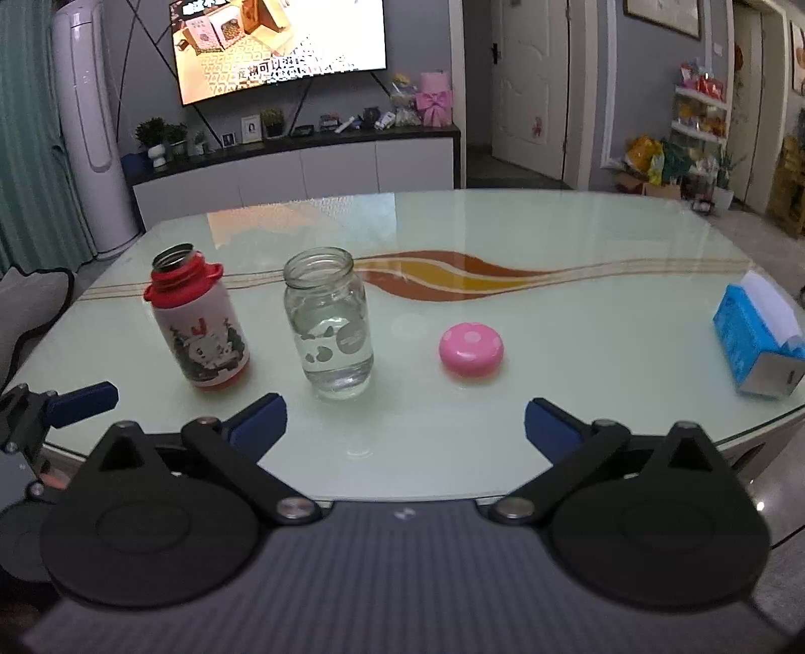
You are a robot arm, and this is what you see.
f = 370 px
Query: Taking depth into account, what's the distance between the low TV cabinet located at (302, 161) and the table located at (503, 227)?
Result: About 1.428 metres.
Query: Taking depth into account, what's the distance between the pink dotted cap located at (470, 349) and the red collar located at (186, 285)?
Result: About 0.257 metres.
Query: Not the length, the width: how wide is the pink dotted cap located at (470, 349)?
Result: About 0.061 metres.
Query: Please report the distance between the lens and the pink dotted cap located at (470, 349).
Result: About 0.334 metres.
